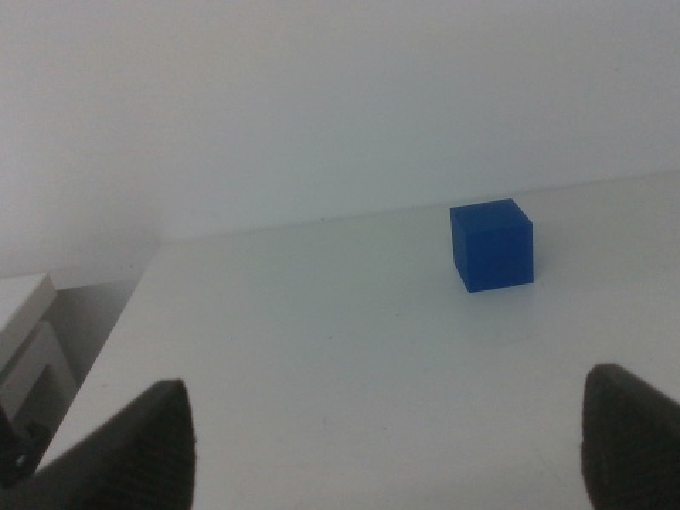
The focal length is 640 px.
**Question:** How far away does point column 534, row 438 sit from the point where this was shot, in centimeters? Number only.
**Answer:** 35

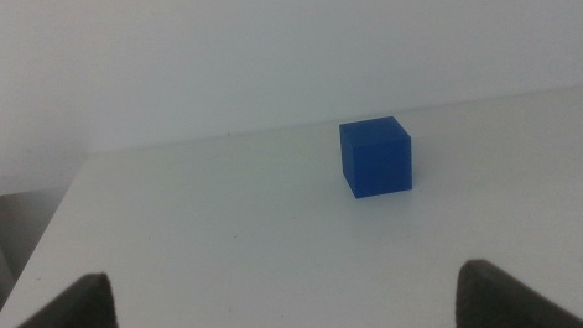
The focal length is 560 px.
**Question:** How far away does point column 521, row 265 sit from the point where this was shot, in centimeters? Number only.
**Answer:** 39

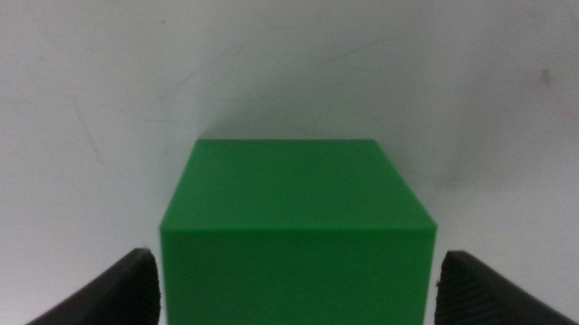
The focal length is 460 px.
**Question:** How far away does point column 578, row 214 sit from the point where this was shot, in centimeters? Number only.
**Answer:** 15

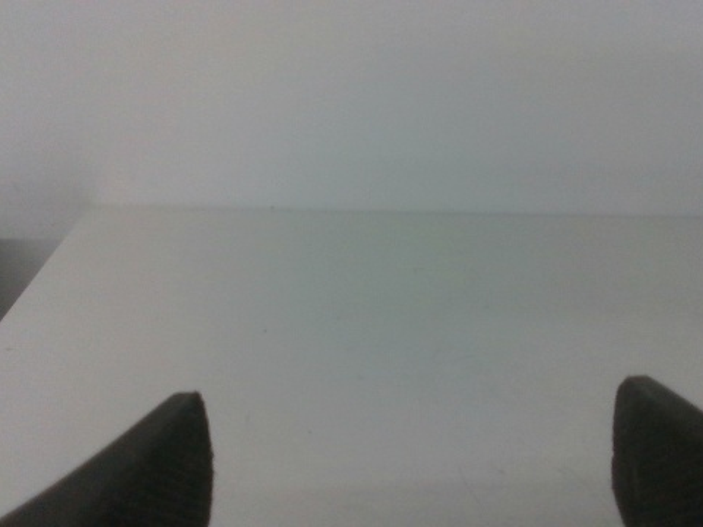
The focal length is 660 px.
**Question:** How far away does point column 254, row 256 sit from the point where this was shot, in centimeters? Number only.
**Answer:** 57

